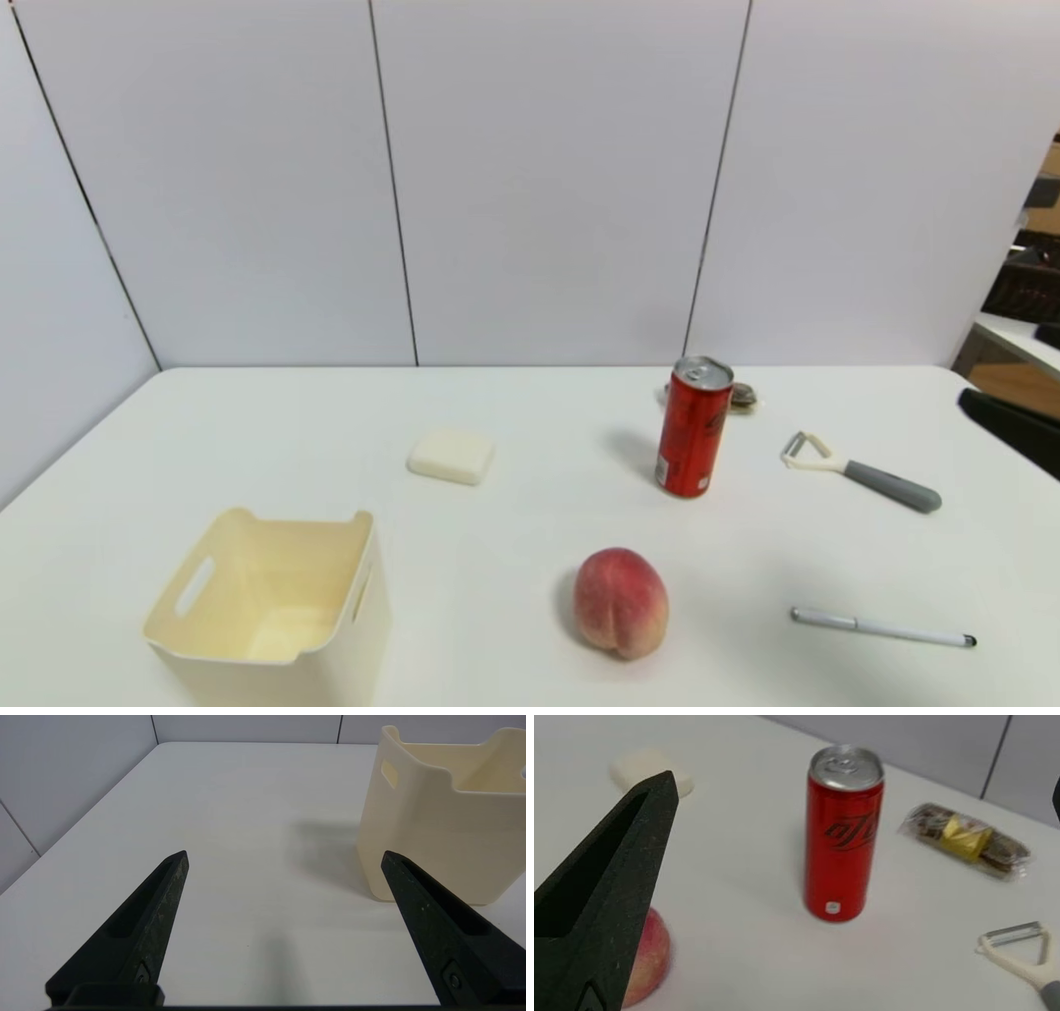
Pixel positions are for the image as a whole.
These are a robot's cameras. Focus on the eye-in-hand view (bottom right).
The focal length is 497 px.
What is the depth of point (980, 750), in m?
0.55
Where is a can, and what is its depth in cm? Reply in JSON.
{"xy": [844, 851], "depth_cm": 36.8}
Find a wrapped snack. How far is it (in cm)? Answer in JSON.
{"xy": [966, 839], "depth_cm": 48.8}
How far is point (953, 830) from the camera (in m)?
0.49
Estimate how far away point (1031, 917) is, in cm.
45.0
